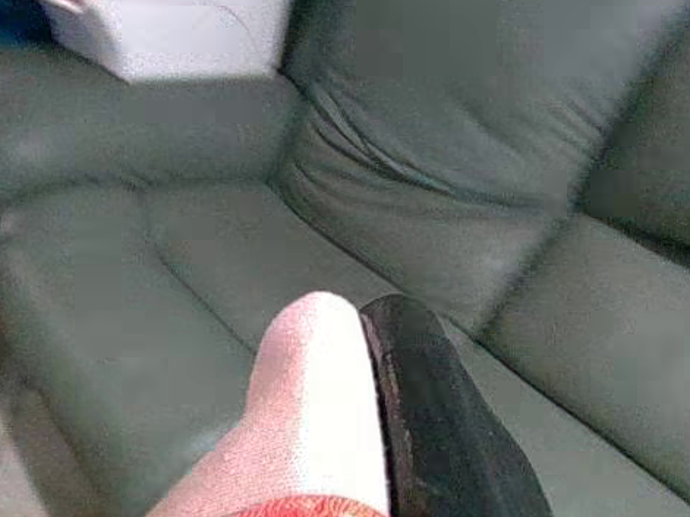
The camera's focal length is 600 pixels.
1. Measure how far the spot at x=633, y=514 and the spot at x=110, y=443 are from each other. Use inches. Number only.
21.8
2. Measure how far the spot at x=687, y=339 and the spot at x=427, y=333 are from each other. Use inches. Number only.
29.4
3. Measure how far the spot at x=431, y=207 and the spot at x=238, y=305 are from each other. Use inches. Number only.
12.7
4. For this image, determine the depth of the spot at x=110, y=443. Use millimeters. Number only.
590
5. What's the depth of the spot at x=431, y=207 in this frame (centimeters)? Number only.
88.4
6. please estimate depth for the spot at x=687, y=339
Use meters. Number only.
0.715
